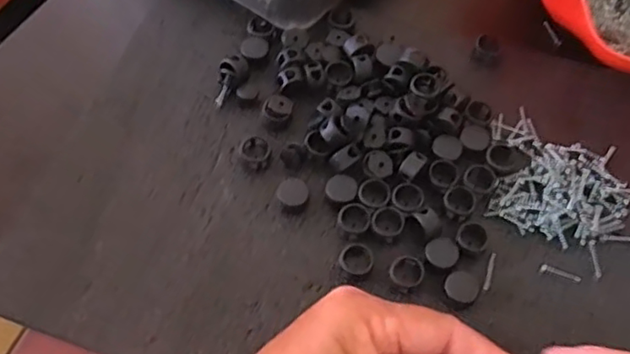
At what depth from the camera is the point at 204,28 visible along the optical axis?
0.384 metres

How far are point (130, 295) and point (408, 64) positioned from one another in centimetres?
19.6

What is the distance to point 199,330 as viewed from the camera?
293 millimetres

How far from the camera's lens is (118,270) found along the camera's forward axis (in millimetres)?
305

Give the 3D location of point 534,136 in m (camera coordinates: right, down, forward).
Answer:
(0.125, -0.023, 0.346)

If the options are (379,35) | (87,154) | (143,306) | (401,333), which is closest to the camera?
(401,333)

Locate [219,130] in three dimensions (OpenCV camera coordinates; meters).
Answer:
(-0.055, -0.027, 0.351)

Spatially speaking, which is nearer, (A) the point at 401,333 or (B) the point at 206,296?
(A) the point at 401,333

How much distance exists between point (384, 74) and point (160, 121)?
13.3 cm

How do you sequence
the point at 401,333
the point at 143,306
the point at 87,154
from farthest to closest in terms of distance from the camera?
the point at 87,154 → the point at 143,306 → the point at 401,333

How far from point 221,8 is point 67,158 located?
0.453 ft

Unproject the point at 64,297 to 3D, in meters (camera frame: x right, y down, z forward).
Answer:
(-0.121, 0.059, 0.295)

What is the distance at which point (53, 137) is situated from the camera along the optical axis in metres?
0.343

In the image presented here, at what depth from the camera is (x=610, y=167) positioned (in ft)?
1.107

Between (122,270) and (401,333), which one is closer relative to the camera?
(401,333)

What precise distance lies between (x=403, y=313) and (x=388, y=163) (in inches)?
4.13

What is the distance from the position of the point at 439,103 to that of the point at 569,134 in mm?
78

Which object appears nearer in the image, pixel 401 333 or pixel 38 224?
pixel 401 333

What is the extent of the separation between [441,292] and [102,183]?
0.616 feet

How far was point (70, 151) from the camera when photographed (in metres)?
0.337

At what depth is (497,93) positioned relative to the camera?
0.360 m

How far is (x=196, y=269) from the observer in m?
0.309

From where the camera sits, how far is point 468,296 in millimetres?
295
